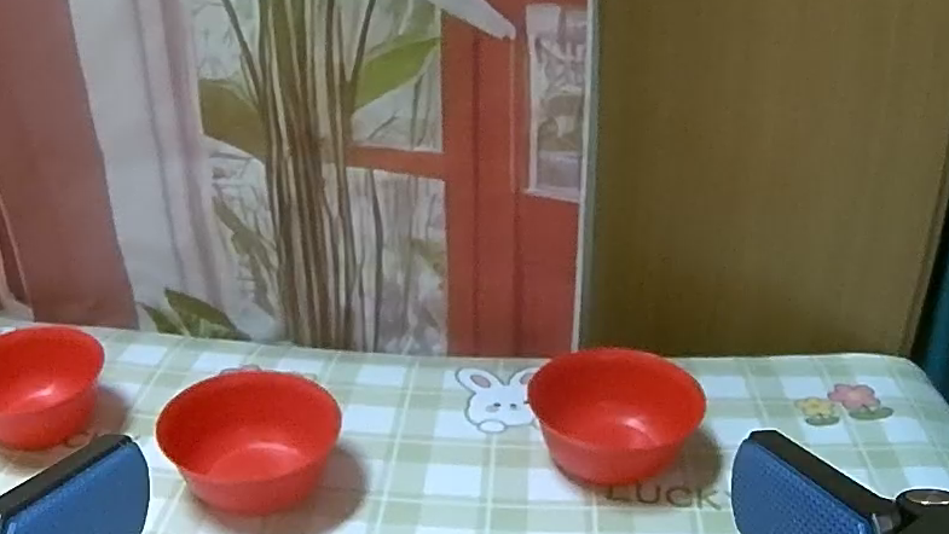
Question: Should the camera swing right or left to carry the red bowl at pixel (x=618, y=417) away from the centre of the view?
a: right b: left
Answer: b

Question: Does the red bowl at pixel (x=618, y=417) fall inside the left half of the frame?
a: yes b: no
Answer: b

